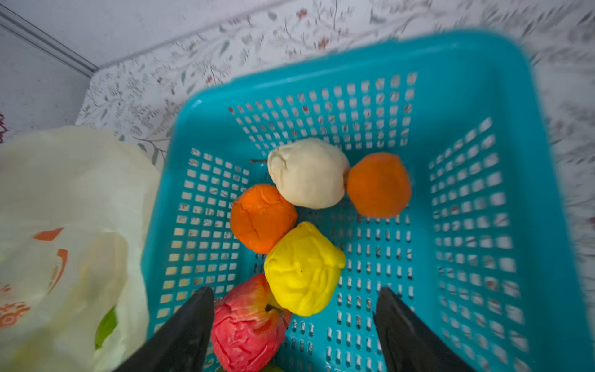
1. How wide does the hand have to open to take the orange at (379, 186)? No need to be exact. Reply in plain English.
A gripper closing on the orange at (379, 186) needs an opening of about 5 centimetres.
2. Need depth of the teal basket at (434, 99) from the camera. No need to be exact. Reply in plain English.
The distance from the camera to the teal basket at (434, 99) is 16 centimetres.
